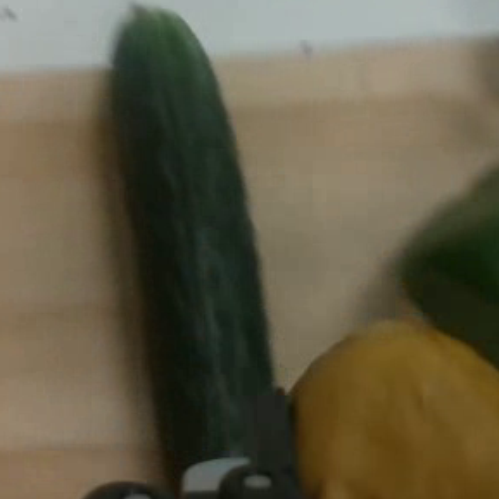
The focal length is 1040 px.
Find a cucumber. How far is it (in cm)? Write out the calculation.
Location: (178, 145)
Opposite edges: (136, 246), (252, 229)
Apparent span = √((252 − 136)² + (246 − 229)²) = 117 px
Physical span ≈ 3.7 cm
Depth = focal length × physical span ÷ apparent span = 1040 × 3.7 ÷ 117 = 32.9 cm
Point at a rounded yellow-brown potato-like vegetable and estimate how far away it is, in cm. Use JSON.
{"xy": [411, 448], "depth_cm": 15.8}
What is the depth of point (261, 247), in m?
0.349
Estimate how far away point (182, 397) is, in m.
0.304
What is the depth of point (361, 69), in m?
0.364
